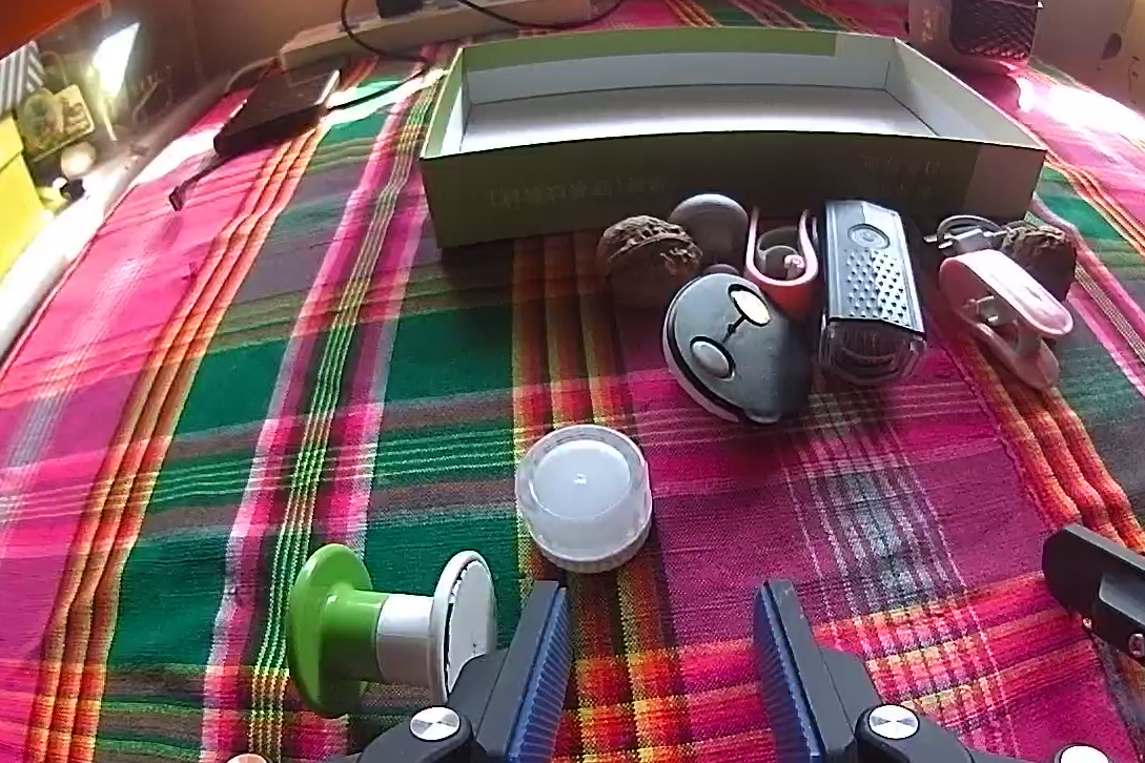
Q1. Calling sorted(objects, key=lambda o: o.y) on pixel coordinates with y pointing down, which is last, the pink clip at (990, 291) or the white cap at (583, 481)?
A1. the white cap

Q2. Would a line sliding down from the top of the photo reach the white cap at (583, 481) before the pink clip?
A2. no

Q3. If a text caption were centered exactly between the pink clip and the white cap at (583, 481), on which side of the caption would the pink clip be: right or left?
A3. right

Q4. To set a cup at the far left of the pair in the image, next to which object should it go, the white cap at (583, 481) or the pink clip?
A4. the white cap

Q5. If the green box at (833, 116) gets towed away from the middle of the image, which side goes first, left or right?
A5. right

